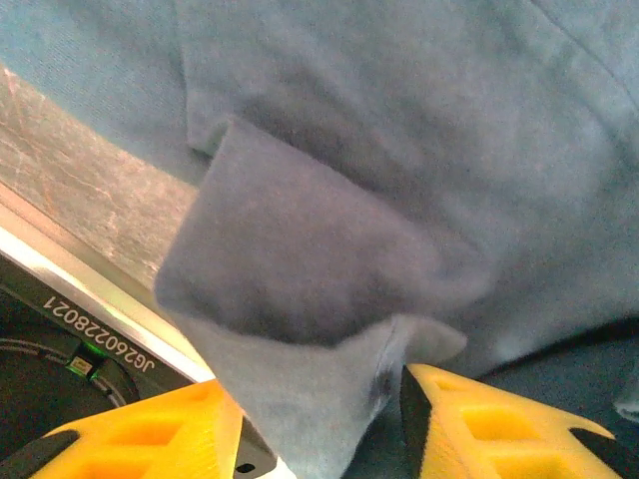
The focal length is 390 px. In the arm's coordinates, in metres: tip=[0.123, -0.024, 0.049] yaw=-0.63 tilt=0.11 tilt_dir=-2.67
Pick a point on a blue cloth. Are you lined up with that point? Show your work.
Blue cloth: at (471, 125)
Going straight down, the gripper lands at: (319, 385)
Offset right in the image ~ 0.037 m
Offset up in the image ~ 0.051 m
Image right, in the arm's axes = (cos(yaw), sin(yaw)) = (cos(-0.63), sin(-0.63)) = (0.808, -0.589)
Image up, in the arm's axes = (-sin(yaw), cos(yaw)) = (0.589, 0.808)
Move = offset right * image right + offset up * image up = 0.037 * (0.808, -0.589) + 0.051 * (0.589, 0.808) = (0.060, 0.019) m
Target = tip + move = (0.123, -0.024) + (0.060, 0.019) = (0.183, -0.005) m
Distance to move = sqrt(0.060**2 + 0.019**2) = 0.063 m
Lined up (within 0.02 m)? 0.063 >= 0.02, so no
